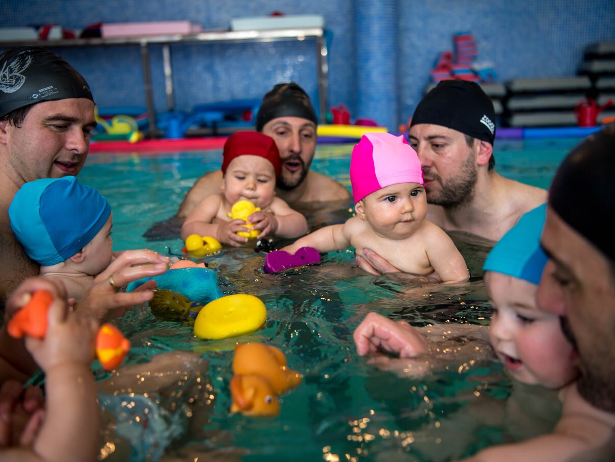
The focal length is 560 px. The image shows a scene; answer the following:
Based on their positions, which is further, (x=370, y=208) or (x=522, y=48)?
(x=522, y=48)

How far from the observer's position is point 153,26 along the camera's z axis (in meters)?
10.8

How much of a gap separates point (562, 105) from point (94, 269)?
1041 cm

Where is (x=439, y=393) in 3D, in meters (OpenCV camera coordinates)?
(0.47, 0.58, 1.96)

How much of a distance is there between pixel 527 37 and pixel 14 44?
1033 centimetres

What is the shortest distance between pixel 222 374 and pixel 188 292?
0.88 metres

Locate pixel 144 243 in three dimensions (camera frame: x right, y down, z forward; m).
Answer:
(-1.34, 0.10, 4.59)

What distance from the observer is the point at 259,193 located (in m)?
4.28

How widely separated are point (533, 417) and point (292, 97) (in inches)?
151

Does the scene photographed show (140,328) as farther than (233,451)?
Yes

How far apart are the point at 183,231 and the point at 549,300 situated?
3278 mm

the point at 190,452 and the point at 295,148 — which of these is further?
the point at 295,148

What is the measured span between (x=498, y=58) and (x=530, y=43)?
27.9 inches

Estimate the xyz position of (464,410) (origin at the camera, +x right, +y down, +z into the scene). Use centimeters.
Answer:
(53, 60, 186)

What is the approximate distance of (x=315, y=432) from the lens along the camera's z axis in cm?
179

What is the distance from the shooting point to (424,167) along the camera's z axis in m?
3.81

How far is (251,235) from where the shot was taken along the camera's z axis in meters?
3.91

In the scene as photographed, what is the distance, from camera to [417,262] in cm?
325

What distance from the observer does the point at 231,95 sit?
1239cm

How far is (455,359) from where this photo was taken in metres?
2.15

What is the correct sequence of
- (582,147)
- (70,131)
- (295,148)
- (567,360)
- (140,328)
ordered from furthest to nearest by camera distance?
(295,148) > (70,131) > (140,328) > (567,360) > (582,147)

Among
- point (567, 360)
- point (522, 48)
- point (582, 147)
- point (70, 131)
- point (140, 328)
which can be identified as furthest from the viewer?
point (522, 48)

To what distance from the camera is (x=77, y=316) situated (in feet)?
5.45
